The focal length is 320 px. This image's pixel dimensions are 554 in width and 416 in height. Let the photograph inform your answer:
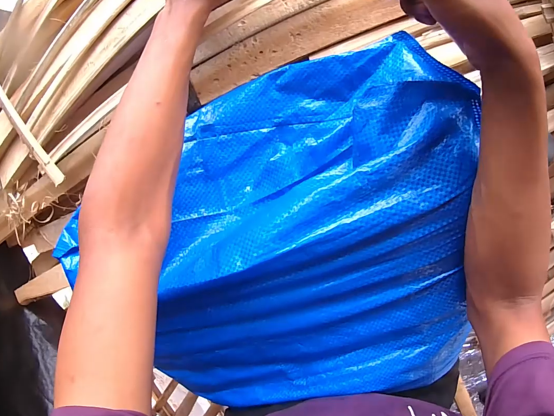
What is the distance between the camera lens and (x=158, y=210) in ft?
0.781

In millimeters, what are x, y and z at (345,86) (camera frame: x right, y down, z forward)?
(71, -125, 309)

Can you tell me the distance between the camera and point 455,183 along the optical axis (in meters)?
0.238

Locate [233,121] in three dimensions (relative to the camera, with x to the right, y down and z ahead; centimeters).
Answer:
(-4.8, -9.4, 33.8)

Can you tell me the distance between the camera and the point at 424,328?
30.9 centimetres

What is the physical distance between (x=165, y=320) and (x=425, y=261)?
28.9cm

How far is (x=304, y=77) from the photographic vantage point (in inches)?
12.48

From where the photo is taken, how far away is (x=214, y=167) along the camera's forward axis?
0.346 m

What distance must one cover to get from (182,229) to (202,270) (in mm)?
77

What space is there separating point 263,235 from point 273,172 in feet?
0.286

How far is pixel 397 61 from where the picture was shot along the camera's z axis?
274 millimetres

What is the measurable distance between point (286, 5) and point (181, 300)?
1.132ft

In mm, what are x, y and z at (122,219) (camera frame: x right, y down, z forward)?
(-109, 9, 206)

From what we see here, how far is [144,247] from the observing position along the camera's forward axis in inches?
8.60

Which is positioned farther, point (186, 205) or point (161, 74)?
point (186, 205)

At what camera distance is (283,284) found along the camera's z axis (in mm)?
297

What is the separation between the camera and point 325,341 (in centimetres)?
33.3

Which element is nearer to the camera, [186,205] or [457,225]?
[457,225]

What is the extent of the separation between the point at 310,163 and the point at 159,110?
0.151 m

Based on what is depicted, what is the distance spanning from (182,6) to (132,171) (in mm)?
175
